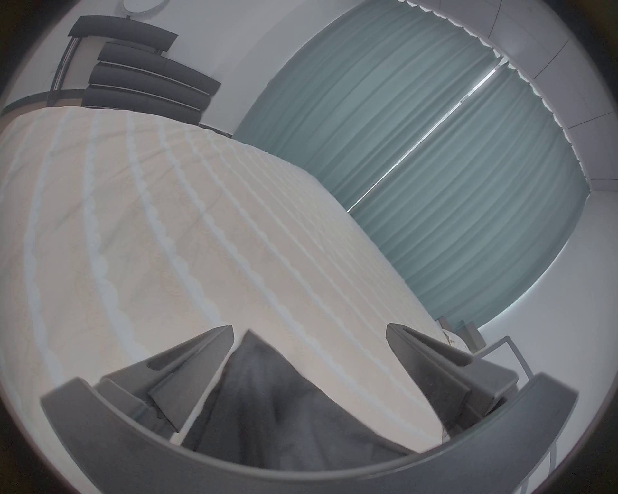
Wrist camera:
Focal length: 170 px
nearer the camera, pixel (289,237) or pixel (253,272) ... Pixel (253,272).
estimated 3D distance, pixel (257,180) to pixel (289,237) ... 20.6 cm.
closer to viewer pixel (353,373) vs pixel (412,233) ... Pixel (353,373).
